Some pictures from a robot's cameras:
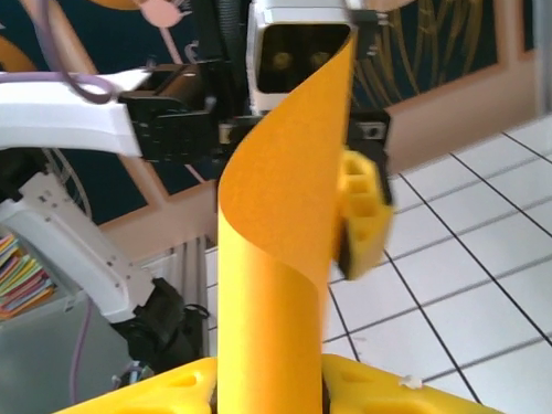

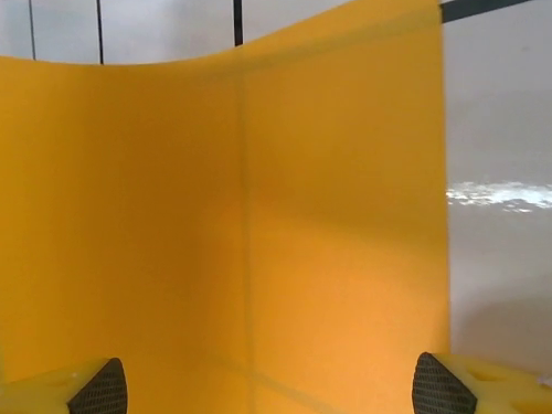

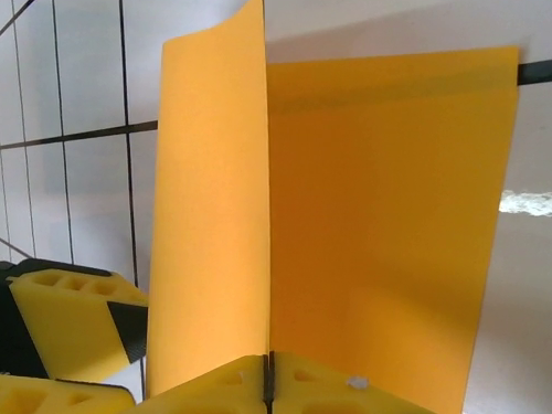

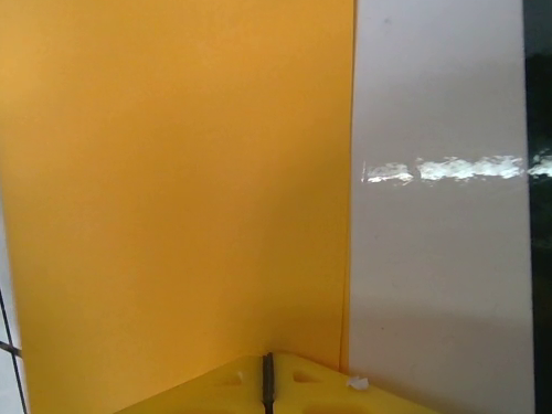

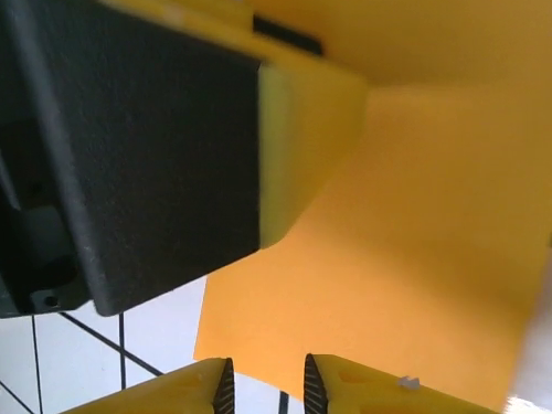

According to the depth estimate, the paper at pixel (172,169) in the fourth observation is 9.3 centimetres from the camera.
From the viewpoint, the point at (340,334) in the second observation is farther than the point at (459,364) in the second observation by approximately 3.5 centimetres.
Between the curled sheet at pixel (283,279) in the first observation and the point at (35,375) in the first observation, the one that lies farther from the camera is the point at (35,375) in the first observation.
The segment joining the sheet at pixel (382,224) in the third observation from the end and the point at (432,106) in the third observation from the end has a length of 3.1 centimetres.
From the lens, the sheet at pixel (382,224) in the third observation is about 11.1 centimetres away.
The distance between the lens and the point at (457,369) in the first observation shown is 48.7 centimetres.
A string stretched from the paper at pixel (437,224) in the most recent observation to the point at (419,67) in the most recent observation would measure 4.1 centimetres.
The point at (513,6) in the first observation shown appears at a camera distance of 75.8 centimetres.
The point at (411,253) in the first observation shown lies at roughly 65.5 centimetres from the camera.
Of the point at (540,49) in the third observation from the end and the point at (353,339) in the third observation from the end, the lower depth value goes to the point at (540,49) in the third observation from the end.
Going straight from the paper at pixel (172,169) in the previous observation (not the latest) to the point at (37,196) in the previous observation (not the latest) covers 3.8 centimetres.
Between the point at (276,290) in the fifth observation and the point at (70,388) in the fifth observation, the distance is 18.9 centimetres.
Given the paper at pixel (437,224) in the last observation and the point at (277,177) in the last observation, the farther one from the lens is the paper at pixel (437,224) in the last observation.
